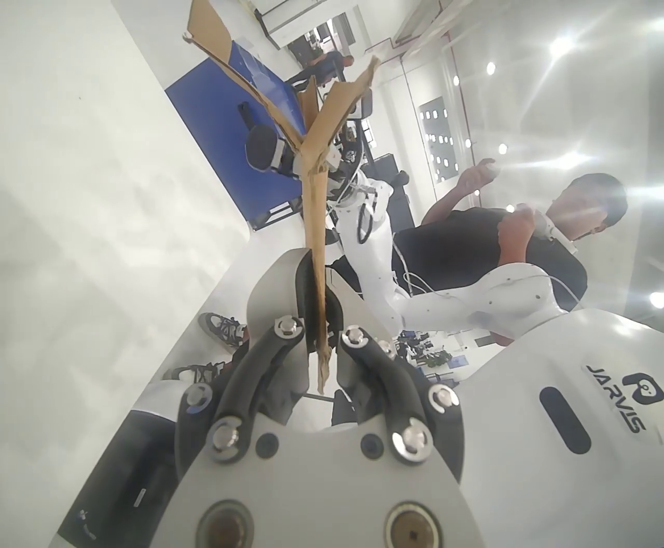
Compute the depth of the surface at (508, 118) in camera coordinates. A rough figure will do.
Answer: Around 190 inches.
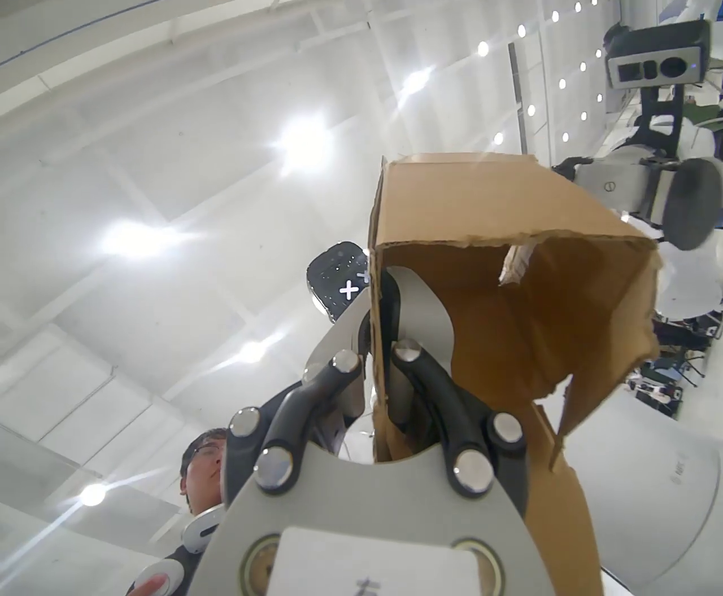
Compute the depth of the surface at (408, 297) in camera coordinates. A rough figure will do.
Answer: Around 4 inches.
